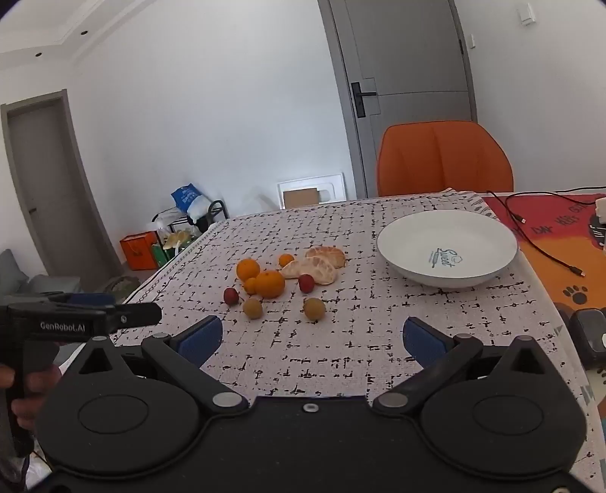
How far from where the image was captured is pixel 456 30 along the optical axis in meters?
1.207

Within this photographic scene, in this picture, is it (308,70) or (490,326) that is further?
(308,70)

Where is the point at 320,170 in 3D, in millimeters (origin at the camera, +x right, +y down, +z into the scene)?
(62, -540, 1859)

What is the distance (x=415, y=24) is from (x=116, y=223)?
3087 mm

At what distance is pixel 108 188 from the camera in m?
2.240

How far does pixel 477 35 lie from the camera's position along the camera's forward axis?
3.366 feet

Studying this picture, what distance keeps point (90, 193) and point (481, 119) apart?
328.5 centimetres

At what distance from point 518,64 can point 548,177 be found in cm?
51.8

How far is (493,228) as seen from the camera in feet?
1.205

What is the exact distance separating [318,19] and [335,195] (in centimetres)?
123.1

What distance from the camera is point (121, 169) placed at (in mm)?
2102

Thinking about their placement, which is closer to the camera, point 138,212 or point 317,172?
point 317,172

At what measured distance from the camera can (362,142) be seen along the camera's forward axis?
170.8 cm

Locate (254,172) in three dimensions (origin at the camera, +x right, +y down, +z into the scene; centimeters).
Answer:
(-40.8, -55.8, 195.3)

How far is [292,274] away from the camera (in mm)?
420

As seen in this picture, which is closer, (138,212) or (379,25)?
(379,25)

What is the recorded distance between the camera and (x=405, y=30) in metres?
1.293

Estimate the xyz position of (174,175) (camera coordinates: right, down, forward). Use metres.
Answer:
(-1.123, -0.615, 2.070)

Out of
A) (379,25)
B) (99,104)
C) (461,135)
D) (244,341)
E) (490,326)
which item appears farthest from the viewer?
(99,104)

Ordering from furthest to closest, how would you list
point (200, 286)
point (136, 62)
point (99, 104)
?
point (99, 104) > point (136, 62) > point (200, 286)

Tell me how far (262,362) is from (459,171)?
0.863 metres

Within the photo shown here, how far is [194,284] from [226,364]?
215 millimetres

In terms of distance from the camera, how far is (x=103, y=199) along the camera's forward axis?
7.279 ft
